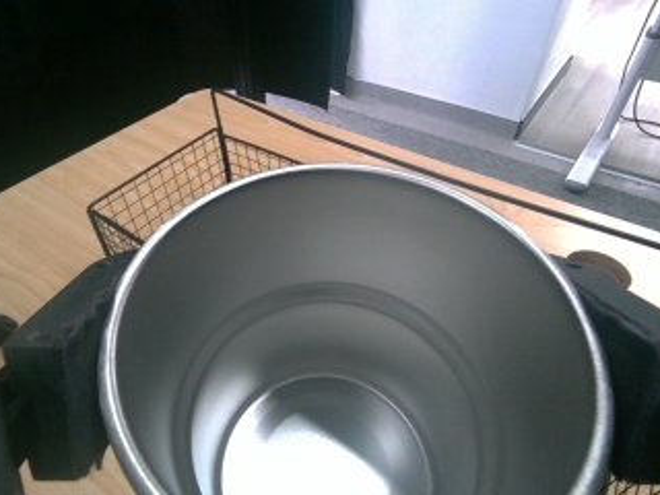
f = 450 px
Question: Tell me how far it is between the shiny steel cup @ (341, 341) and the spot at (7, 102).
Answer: 49.0 inches

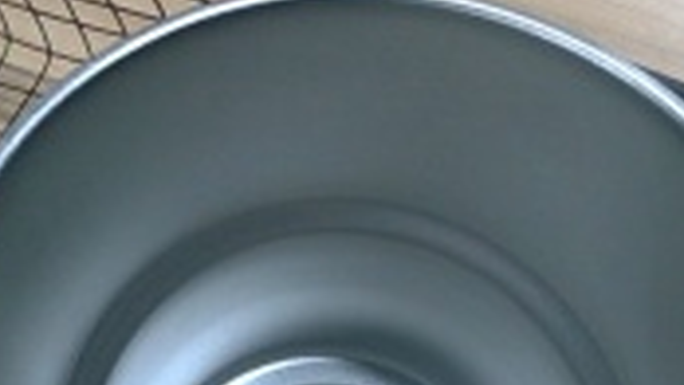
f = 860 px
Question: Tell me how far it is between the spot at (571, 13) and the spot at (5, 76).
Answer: 6.0 inches

